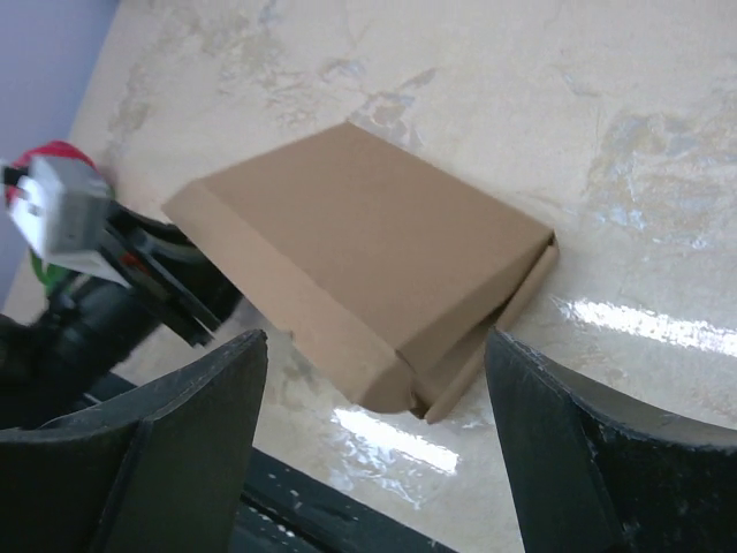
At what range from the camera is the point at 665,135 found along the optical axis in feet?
0.905

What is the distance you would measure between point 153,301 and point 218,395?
211 millimetres

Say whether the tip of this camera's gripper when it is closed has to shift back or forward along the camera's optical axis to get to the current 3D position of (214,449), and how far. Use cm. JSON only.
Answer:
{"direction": "back", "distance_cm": 4.7}

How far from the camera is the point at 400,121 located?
0.374 m

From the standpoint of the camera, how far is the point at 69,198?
0.230 m

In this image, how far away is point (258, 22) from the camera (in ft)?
1.637

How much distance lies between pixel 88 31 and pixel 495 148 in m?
0.683

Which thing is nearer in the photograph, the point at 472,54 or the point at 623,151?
the point at 623,151

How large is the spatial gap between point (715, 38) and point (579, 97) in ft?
0.261

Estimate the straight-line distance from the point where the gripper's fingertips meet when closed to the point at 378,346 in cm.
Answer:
5.1

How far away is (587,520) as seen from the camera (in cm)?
7.6

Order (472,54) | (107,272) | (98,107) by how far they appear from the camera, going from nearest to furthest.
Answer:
(107,272) → (472,54) → (98,107)

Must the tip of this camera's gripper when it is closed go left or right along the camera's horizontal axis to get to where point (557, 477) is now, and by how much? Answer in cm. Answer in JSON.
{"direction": "right", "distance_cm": 3.7}

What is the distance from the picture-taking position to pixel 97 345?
288 mm

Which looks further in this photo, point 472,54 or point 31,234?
point 472,54

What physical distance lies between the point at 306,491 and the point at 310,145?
0.257 m

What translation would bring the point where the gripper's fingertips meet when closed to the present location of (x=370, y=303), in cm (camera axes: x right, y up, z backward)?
(-0.2, 0.8, -6.7)

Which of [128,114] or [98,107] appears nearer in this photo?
[128,114]

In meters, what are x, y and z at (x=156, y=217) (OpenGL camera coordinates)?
(-0.249, 0.074, -0.505)

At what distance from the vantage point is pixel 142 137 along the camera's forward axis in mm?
558

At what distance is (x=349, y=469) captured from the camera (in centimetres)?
32.4

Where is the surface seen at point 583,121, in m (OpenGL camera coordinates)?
(0.138, 0.109, -0.302)

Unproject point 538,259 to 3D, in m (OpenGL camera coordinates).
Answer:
(0.094, 0.014, -0.264)

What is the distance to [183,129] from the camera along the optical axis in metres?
0.519

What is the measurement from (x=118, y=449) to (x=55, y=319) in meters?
0.277

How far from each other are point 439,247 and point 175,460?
190mm

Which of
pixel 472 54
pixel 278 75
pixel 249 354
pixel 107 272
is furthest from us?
pixel 278 75
